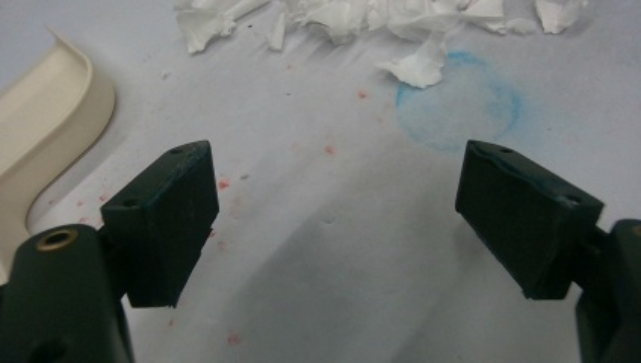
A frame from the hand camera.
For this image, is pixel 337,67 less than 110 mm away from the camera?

Nope.

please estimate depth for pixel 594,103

Close to 114 mm.

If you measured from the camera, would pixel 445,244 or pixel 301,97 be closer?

Pixel 445,244, I think.

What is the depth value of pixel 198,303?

It's roughly 114 mm from the lens.

